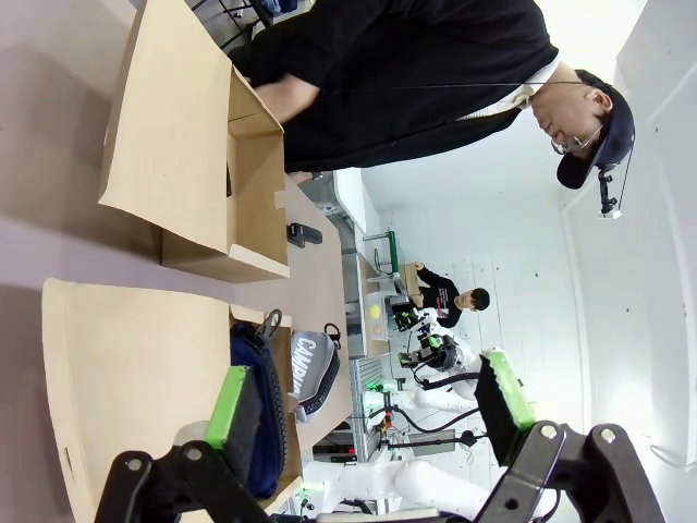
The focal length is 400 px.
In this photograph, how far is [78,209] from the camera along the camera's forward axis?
0.964 feet

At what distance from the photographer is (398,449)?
2.528m

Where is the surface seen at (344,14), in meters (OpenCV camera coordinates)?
(-0.006, -0.403, 0.542)

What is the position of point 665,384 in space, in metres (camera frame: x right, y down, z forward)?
(2.311, 0.849, 2.119)

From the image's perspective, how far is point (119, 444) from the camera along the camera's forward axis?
223 mm

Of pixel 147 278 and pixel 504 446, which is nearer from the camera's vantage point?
pixel 504 446

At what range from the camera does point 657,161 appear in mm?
2175

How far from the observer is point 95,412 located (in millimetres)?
220

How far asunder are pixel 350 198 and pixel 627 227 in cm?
247.9

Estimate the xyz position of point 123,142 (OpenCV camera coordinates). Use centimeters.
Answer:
(-15.5, -8.7, 23.3)

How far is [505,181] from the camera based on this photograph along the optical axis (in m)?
3.507

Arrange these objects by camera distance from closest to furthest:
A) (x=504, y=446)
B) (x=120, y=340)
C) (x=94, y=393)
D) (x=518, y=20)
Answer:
(x=504, y=446) < (x=94, y=393) < (x=120, y=340) < (x=518, y=20)

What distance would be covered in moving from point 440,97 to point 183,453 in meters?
0.701

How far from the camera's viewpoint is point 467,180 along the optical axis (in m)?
3.471

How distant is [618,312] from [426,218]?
6.636 ft

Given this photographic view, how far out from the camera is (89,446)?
20.8 cm

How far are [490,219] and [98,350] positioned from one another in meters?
3.869

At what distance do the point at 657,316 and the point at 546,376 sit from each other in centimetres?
127.0

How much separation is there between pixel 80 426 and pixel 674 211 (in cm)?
310.3

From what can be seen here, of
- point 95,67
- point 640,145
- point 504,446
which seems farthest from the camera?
point 640,145

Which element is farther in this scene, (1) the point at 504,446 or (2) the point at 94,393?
(2) the point at 94,393

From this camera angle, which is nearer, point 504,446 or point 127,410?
point 504,446

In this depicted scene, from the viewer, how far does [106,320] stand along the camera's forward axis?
9.86 inches
